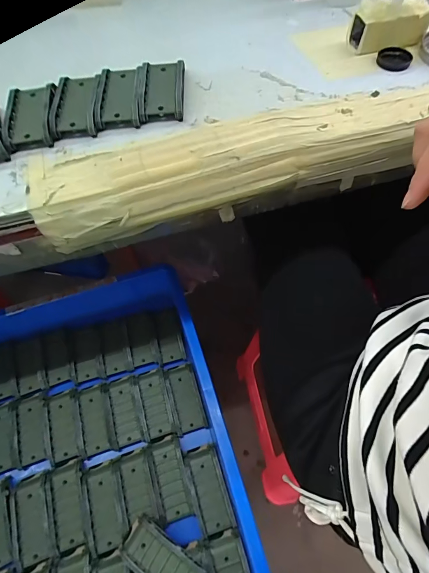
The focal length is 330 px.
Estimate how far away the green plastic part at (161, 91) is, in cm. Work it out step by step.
Edge pixels: (164, 63), (163, 120)
Real size ≈ 5.9 cm
Size in pixels = √((164 − 163)² + (120 − 63)²) = 57 px
Depth = focal length × real size / size in pixels = 330 × 5.9 / 57 = 34.2 cm
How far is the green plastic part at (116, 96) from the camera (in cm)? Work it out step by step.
Edge pixels: (117, 70), (119, 125)
Real size ≈ 5.7 cm
Size in pixels = √((119 − 117)² + (125 − 70)²) = 55 px
Depth = focal length × real size / size in pixels = 330 × 5.7 / 55 = 34.2 cm
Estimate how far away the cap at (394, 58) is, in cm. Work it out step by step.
Edge pixels: (376, 59), (412, 59)
Real size ≈ 4.1 cm
Size in pixels = 412 − 376 = 36 px
Depth = focal length × real size / size in pixels = 330 × 4.1 / 36 = 37.6 cm
